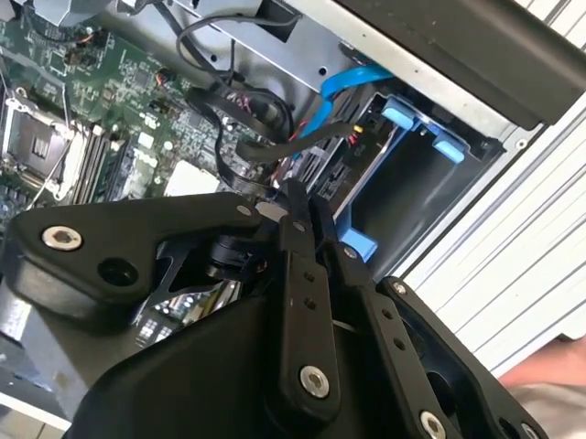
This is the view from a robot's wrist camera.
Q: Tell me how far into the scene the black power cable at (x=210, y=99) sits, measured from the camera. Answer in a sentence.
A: The scene depth at the black power cable at (x=210, y=99) is 0.329 m.
